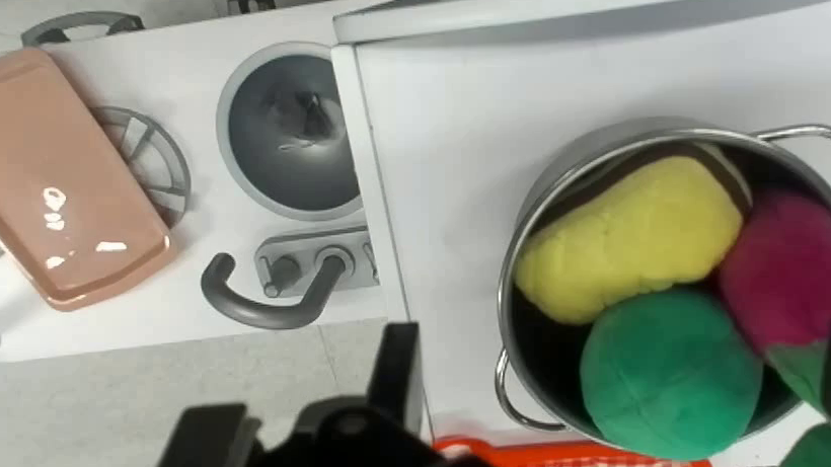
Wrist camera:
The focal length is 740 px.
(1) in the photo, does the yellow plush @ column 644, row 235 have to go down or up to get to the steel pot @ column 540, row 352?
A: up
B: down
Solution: B: down
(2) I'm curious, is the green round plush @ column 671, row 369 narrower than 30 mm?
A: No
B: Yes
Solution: A: No
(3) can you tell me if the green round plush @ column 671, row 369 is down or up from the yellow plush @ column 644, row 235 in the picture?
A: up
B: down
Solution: B: down
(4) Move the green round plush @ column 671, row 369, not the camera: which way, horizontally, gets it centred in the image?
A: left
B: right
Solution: A: left
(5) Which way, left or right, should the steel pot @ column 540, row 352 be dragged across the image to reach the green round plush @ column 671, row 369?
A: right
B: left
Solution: A: right
